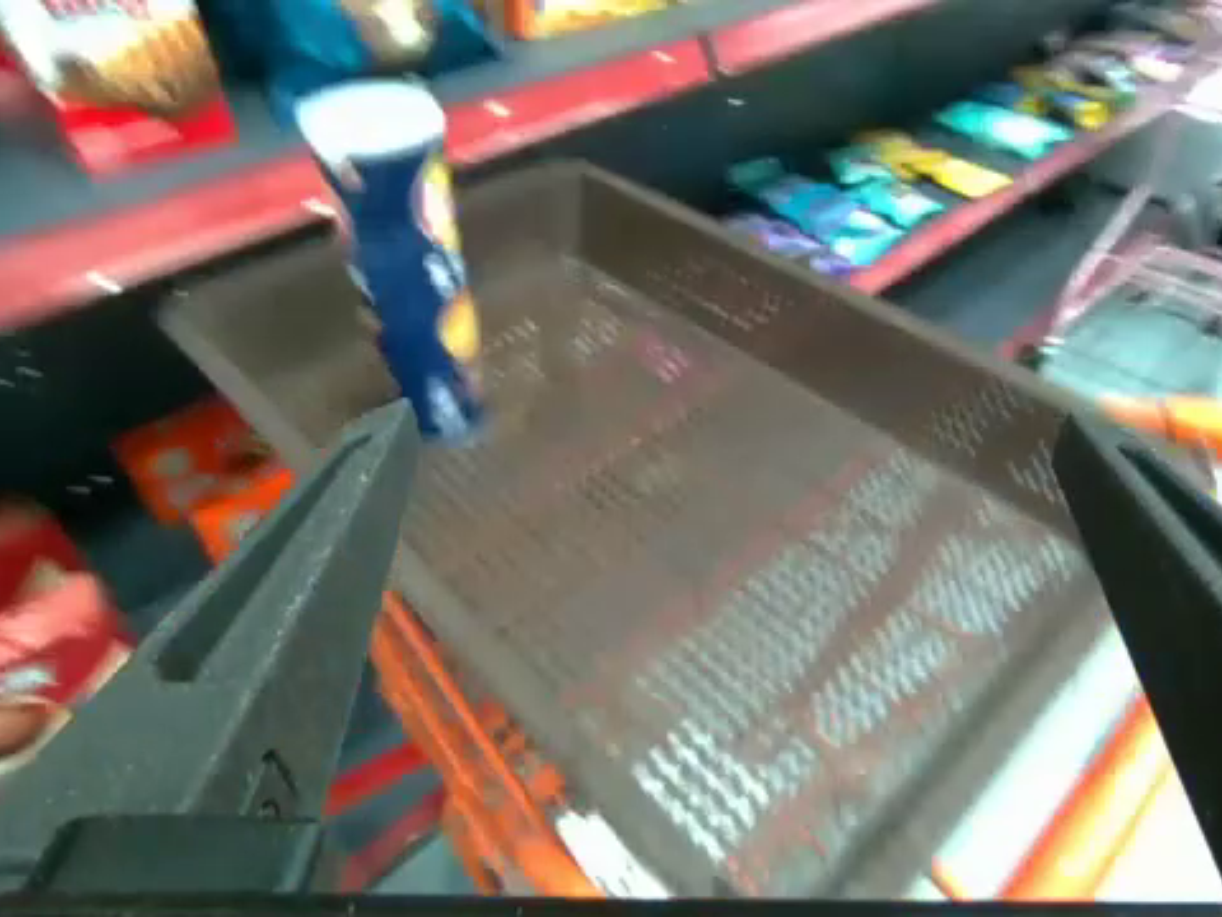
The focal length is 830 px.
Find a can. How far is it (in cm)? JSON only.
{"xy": [372, 118], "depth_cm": 40.8}
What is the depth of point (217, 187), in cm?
50.7
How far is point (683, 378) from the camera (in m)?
0.588
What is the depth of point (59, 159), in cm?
50.7
